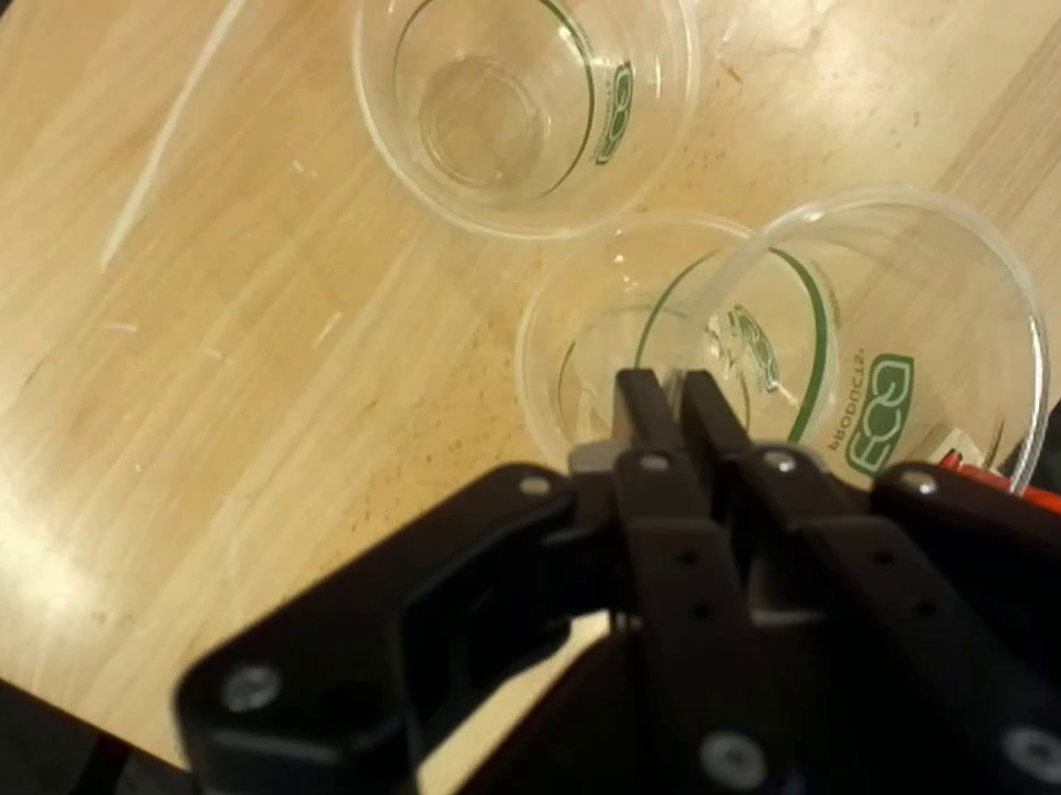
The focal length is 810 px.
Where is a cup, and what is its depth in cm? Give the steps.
Location: (526, 95)
Endpoints: (366, 119), (689, 119)
Size in the image = 689 - 366 = 323 px
Actual size ≈ 13.2 cm
Depth = focal length * actual size / size in the image = 810 * 13.2 / 323 = 33.1 cm
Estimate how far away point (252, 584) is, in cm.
33.9
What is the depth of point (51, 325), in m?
0.308
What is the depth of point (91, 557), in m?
0.325
